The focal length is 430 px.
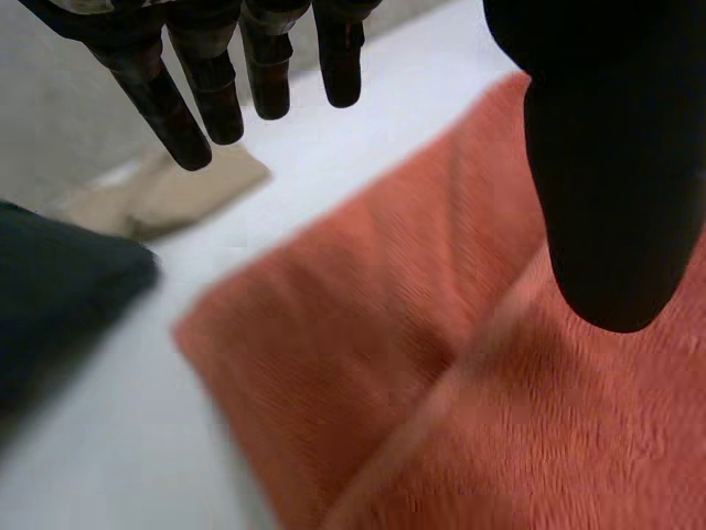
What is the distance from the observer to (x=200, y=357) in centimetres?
21.8

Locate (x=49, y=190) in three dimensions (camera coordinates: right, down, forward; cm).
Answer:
(-36.9, -9.5, 51.9)

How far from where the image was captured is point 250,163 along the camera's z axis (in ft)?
1.250

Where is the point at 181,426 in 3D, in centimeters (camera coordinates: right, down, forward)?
(-7.8, 7.1, 19.4)

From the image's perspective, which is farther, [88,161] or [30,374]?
[88,161]

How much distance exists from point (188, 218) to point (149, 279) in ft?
0.226

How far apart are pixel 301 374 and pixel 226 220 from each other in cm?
16.7

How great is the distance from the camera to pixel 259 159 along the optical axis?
15.48 inches

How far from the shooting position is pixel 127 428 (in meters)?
0.199

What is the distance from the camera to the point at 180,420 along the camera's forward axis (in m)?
0.196

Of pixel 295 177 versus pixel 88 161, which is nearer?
pixel 295 177

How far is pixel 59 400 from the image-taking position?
0.714ft

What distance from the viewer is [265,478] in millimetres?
164

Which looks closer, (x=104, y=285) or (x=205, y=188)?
(x=104, y=285)

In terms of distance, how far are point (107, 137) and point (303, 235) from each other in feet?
1.306

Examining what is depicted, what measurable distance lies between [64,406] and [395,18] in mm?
677

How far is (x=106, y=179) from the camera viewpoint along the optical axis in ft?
1.770

